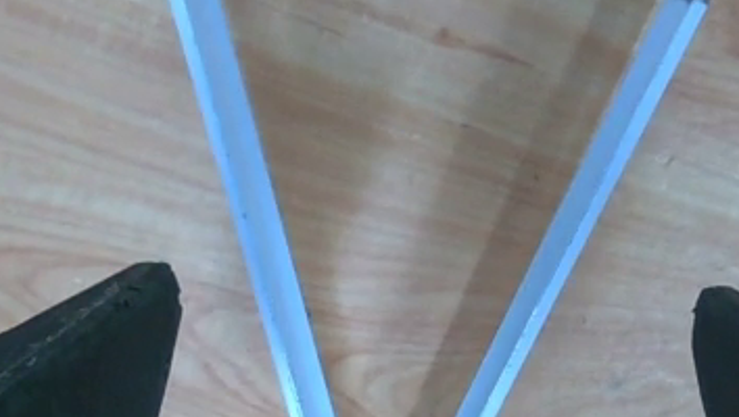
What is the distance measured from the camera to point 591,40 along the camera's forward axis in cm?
18.9

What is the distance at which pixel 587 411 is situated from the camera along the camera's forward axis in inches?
8.25

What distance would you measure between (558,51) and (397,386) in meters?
0.086

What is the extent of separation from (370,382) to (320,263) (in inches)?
1.23

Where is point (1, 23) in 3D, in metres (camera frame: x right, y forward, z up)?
(-0.080, 0.203, 0.041)

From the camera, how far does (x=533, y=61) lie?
0.628ft

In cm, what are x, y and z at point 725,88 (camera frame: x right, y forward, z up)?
(7.7, 18.8, 2.6)

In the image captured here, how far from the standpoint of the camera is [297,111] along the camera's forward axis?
200mm

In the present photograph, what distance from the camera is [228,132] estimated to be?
0.202 m

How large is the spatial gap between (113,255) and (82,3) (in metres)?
0.057

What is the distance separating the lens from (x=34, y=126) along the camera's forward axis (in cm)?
20.7

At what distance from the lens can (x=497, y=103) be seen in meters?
0.194

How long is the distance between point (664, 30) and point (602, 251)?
0.166 feet

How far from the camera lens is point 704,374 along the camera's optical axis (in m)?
0.139

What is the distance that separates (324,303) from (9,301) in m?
0.075

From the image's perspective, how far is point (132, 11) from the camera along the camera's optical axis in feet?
0.651

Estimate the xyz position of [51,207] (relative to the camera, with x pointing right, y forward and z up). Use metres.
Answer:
(-0.072, 0.212, 0.000)

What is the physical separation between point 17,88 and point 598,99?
0.421ft
